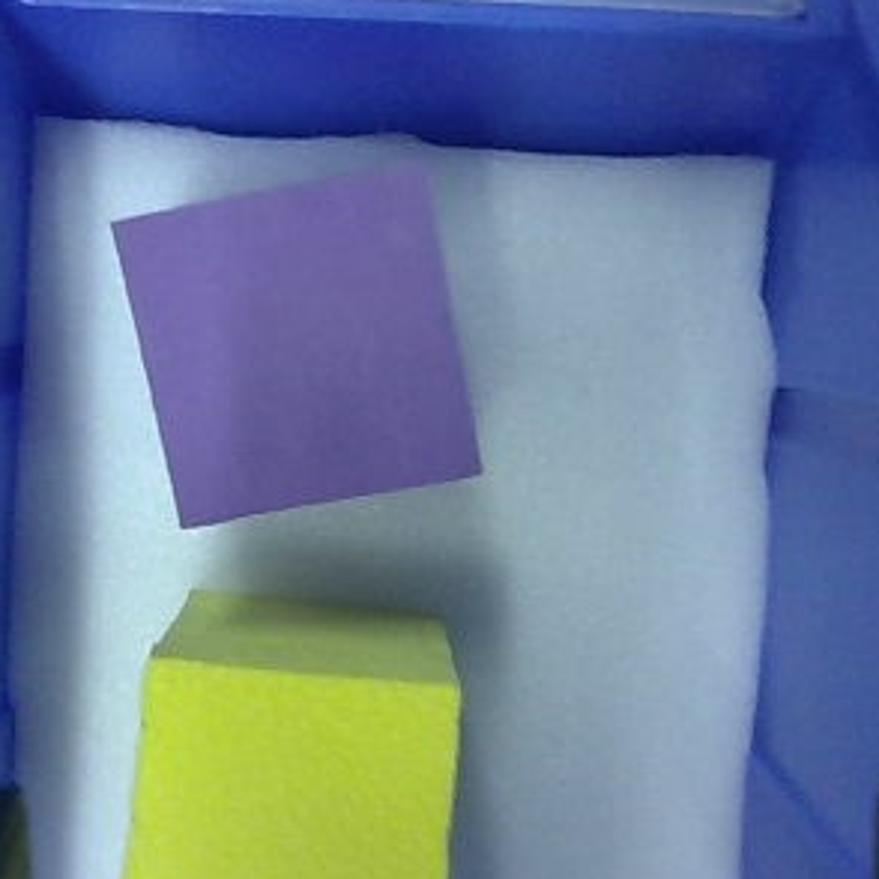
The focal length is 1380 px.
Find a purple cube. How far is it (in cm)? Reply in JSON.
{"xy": [300, 351], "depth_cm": 27.3}
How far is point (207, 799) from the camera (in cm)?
25.3
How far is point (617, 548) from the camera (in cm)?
31.1
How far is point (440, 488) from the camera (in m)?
0.31
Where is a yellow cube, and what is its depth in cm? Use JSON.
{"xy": [288, 844], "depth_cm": 25.3}
